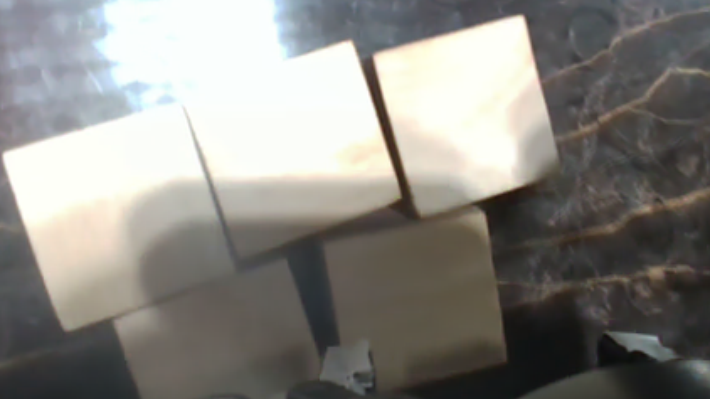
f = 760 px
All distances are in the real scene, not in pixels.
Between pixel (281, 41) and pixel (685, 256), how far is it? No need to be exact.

~0.17 meters.

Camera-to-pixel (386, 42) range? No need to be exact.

~0.26 meters.

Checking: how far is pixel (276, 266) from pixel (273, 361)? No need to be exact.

~0.03 meters.

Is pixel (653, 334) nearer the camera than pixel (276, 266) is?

No.

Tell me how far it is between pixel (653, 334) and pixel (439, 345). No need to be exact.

~0.11 meters.

